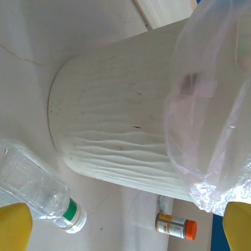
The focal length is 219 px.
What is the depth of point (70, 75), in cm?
29.9
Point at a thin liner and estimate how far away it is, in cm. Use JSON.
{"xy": [234, 111], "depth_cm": 15.5}
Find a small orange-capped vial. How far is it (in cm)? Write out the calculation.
Position in the image: (176, 226)
Edge pixels: (155, 222), (197, 231)
Size in pixels = sqrt((197 - 155)^2 + (231 - 222)^2) = 43 px
Physical size: about 11.6 cm
Distance = focal length * physical size / size in pixels = 219 * 11.6 / 43 = 59.1 cm
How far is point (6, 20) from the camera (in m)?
0.26
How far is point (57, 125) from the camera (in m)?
0.30
